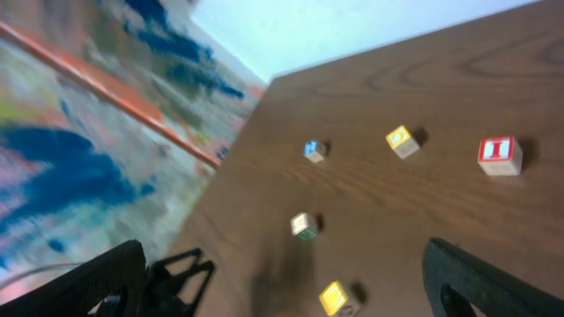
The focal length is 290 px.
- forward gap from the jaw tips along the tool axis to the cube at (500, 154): 197 millimeters.
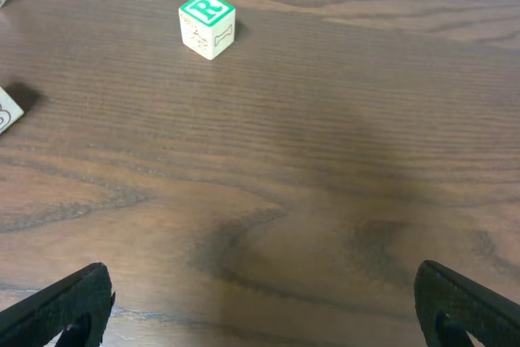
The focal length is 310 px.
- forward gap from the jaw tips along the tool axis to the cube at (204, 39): 172 millimeters.
